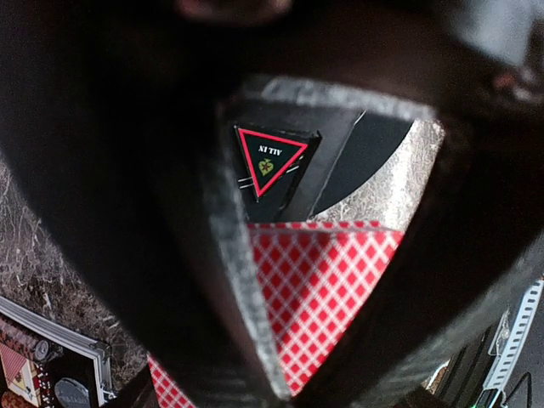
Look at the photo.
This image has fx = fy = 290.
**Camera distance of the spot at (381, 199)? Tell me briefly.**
Looking through the camera, the spot at (381, 199) is about 25.3 cm away.

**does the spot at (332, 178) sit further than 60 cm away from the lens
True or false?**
False.

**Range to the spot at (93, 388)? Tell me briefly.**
From the lens, the spot at (93, 388) is about 23.3 cm away.

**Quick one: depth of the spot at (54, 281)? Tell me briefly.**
The spot at (54, 281) sits 26.6 cm from the camera.

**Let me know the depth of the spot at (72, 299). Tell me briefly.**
In this image, the depth of the spot at (72, 299) is roughly 26.6 cm.

